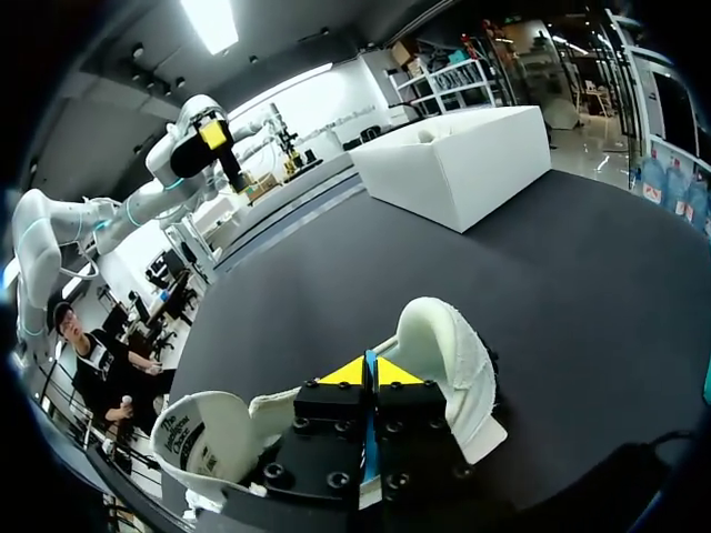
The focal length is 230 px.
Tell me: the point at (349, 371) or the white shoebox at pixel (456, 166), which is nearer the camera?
The point at (349, 371)

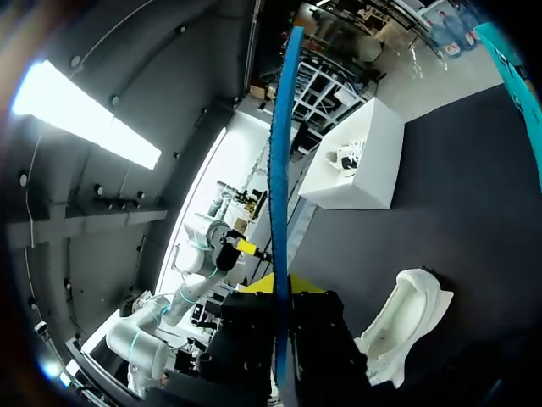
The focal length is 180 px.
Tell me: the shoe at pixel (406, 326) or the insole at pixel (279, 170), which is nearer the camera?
The insole

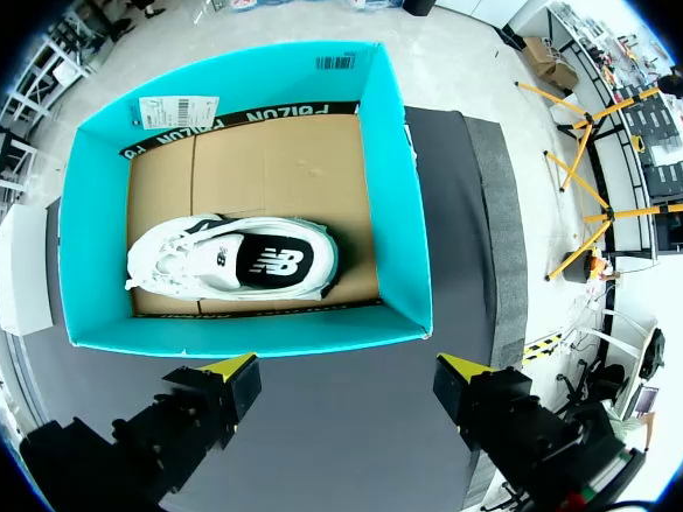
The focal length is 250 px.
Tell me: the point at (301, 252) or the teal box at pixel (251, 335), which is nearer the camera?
The teal box at pixel (251, 335)

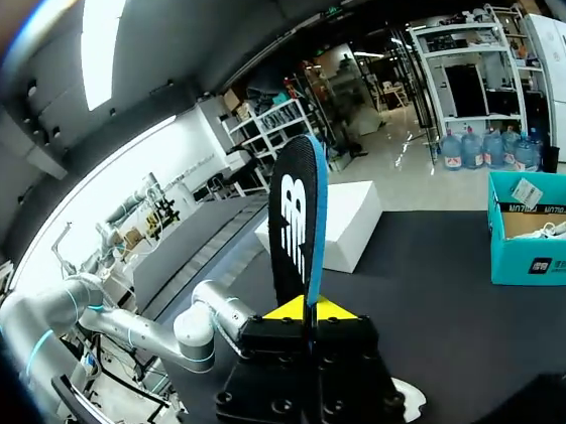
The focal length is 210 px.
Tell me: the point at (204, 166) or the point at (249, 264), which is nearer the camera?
The point at (249, 264)

